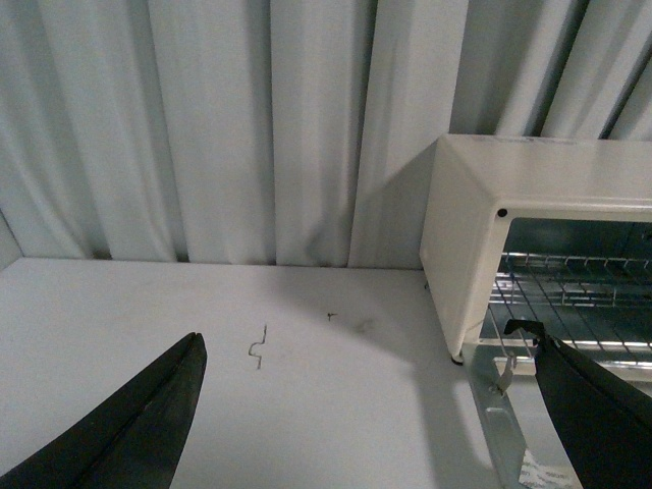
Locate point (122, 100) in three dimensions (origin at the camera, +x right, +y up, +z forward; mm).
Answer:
(-233, 172, 464)

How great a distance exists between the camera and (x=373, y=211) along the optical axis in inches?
21.00

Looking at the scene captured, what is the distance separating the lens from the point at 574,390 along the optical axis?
8.3 cm

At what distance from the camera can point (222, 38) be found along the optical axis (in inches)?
16.85

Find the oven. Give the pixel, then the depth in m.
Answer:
(479, 233), 0.344 m

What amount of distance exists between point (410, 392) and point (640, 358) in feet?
0.742

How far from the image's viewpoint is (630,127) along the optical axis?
47.4 cm

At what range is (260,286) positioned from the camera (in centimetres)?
55.6

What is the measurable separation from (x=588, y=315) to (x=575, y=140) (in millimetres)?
205

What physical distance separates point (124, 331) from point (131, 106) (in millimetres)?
263

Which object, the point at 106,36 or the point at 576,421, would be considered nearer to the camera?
the point at 576,421

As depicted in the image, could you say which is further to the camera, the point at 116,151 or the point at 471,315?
the point at 116,151

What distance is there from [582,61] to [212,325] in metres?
0.508

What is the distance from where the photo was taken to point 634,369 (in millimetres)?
383

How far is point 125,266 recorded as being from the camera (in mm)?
584

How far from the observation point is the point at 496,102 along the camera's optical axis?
47.4cm

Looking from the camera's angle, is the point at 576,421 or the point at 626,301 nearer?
the point at 576,421

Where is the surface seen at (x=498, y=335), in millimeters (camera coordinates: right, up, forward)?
(165, -82, 387)
